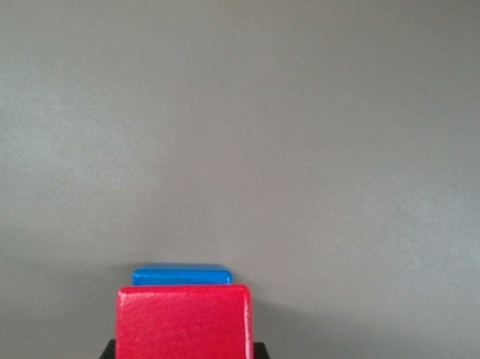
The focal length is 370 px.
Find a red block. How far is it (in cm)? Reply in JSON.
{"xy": [184, 336], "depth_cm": 14.2}
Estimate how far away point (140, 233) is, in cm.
22.5
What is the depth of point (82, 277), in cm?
22.3
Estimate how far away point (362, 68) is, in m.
0.236
